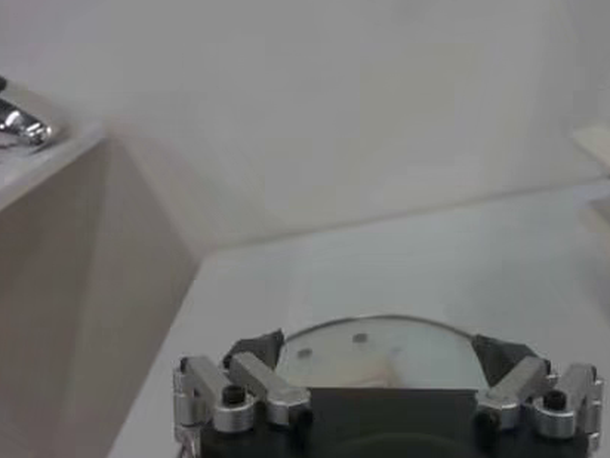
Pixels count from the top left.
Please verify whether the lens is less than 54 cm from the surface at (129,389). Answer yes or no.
No
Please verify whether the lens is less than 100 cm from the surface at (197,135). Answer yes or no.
Yes
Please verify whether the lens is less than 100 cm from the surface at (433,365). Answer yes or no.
Yes
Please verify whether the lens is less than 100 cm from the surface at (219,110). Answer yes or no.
Yes
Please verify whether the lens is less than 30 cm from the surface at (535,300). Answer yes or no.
No
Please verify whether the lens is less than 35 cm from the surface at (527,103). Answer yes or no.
No
